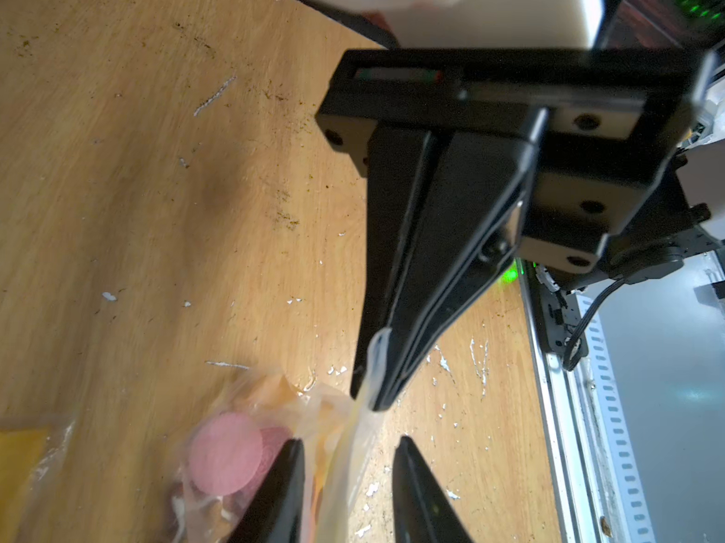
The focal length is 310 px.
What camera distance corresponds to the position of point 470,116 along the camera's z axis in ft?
0.290

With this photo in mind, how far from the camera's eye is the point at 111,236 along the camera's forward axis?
0.652ft

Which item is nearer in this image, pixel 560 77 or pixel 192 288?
pixel 560 77

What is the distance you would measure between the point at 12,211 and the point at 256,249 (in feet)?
0.481

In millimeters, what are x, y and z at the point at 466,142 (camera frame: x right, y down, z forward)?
(28, -33, 87)

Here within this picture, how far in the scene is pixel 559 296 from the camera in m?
0.387

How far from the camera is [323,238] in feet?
0.905

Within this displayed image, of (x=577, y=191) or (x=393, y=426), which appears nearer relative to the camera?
(x=577, y=191)

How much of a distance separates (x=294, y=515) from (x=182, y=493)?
14.7 cm

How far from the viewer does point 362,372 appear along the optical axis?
9.4cm

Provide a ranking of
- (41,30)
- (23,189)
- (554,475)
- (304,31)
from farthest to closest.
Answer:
(304,31), (554,475), (41,30), (23,189)

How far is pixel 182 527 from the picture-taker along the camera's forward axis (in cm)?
17.0

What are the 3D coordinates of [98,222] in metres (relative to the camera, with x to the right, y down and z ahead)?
(-0.176, -0.031, 0.198)

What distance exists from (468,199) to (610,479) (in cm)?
41.3

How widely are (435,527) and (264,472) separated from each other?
0.547 feet

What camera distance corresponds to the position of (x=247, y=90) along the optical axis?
0.947ft

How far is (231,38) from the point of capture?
0.299 m

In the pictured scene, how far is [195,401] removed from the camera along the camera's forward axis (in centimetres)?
19.2

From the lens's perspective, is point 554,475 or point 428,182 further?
point 554,475

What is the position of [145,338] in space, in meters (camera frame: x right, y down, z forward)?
(-0.139, 0.040, 0.190)

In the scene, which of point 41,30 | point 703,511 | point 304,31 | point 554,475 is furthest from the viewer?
point 703,511

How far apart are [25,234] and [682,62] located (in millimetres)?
296

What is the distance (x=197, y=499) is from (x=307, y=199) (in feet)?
0.721
